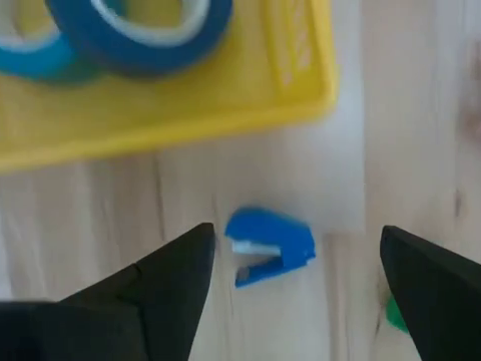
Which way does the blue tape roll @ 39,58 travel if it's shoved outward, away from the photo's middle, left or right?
left

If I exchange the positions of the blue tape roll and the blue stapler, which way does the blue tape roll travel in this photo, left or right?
right

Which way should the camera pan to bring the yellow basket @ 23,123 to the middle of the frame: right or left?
left

